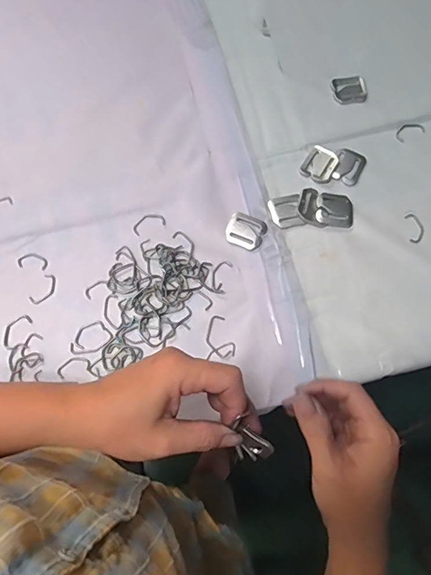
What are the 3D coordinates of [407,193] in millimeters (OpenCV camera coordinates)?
(207, -102, 492)

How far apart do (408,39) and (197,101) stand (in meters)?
0.263

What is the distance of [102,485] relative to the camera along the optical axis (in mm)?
346

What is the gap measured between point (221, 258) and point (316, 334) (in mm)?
123

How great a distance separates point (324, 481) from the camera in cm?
31.0

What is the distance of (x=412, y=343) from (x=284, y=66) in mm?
348

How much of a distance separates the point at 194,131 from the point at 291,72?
0.138 metres

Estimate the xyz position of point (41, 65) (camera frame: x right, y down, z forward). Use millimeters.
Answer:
(-203, -260, 532)

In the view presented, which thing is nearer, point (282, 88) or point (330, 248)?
point (330, 248)

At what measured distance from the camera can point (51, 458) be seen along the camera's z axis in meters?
0.353

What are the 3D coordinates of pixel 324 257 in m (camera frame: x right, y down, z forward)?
(0.113, -0.032, 0.473)

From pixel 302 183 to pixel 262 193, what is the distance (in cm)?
4.5

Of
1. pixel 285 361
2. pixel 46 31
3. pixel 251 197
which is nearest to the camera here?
pixel 285 361

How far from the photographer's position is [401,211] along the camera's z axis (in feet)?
1.594

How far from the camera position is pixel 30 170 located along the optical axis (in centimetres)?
50.5

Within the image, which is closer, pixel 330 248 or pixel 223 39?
pixel 330 248

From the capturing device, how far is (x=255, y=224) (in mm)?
484

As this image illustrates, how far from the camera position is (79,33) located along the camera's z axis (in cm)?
54.5

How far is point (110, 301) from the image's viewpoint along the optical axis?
1.524 feet

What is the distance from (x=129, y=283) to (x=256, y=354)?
14.9 cm

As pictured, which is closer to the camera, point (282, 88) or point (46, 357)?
point (46, 357)

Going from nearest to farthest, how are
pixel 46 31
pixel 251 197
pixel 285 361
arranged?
pixel 285 361 < pixel 251 197 < pixel 46 31

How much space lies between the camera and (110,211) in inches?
19.19
